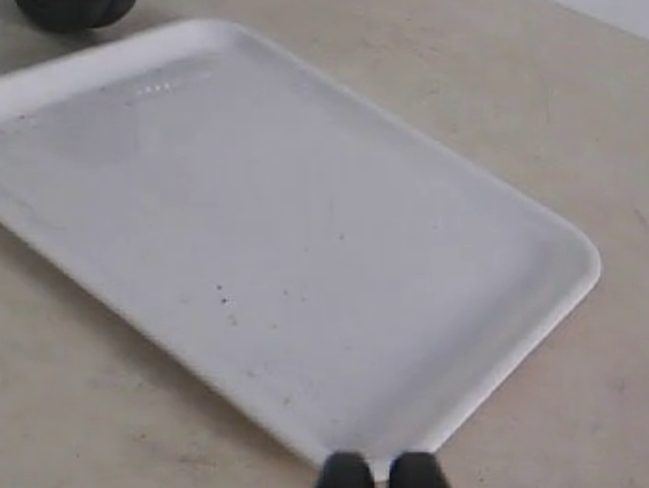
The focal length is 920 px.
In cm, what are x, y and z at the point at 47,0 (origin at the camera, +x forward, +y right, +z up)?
(47.4, -13.5, 11.9)

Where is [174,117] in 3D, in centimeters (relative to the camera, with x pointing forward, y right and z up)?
(44.5, -7.0, 5.9)

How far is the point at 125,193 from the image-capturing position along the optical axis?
39.6 cm

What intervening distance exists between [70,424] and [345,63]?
0.285 m

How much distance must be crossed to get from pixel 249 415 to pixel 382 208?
14.1 cm

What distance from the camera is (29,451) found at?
29.3 cm

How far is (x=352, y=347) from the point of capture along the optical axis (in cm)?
34.9

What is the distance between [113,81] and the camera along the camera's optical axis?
45.7 cm

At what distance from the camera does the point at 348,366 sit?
342 mm

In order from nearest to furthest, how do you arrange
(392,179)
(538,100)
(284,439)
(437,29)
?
(284,439) → (392,179) → (538,100) → (437,29)

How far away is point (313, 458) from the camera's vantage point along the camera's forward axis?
0.301 meters

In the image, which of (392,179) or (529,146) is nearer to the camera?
(392,179)

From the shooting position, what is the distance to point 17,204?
0.376 meters

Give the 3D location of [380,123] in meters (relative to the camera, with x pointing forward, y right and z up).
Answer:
(0.469, 0.029, 0.061)

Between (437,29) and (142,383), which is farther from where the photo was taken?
(437,29)

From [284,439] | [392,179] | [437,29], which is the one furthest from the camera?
[437,29]

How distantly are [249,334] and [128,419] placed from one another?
0.188 feet

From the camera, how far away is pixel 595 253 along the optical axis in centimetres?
41.3

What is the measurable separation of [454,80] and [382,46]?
48mm

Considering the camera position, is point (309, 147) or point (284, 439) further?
point (309, 147)

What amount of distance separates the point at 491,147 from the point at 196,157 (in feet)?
0.510

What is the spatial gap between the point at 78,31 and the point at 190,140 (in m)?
0.100

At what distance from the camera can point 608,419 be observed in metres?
0.345
